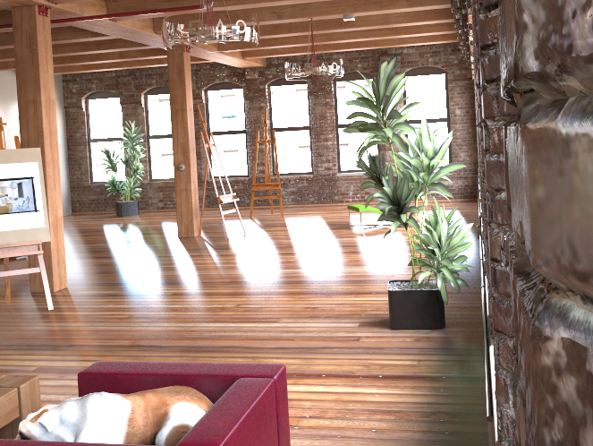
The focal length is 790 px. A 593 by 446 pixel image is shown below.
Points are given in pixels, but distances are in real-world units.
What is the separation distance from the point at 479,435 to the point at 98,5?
7.29 metres

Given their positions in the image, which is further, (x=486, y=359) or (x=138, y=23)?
(x=138, y=23)

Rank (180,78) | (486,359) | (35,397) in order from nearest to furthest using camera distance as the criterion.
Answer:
(35,397) < (486,359) < (180,78)

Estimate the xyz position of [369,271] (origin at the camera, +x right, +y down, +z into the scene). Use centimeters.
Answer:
(81, 53, 881)

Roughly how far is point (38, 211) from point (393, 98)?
12.3 ft

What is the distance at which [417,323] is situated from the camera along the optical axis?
6.17 metres

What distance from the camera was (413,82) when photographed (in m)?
16.7

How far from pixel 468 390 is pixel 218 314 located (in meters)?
2.88

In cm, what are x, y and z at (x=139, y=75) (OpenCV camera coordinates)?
(-358, -335, 1777)

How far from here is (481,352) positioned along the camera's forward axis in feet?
18.0

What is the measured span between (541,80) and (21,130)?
8.74m

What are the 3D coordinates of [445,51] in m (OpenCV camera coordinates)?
(3.09, -3.55, 16.25)

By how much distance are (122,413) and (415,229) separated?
3.47m

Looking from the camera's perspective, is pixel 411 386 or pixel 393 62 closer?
pixel 411 386

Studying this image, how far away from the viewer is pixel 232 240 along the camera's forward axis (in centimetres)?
1217

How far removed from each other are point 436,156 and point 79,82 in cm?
1393

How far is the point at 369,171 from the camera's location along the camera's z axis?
20.5ft

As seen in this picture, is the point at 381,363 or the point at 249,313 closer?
the point at 381,363

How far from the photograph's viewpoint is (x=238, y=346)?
5974 millimetres

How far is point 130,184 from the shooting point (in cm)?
1817

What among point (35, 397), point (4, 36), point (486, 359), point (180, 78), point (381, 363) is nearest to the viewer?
point (35, 397)

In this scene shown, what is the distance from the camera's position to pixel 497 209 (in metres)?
1.70

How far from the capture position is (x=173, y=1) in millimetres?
9397
